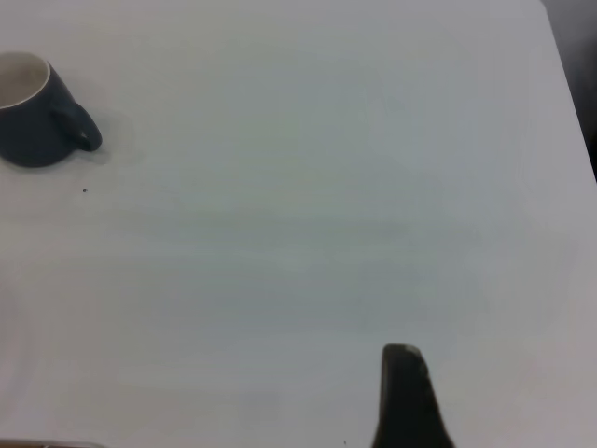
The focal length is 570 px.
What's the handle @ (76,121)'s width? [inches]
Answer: I'd estimate 1.1 inches.
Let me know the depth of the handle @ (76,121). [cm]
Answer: Approximately 55.7 centimeters.
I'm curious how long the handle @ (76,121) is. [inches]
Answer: Looks like 2.3 inches.
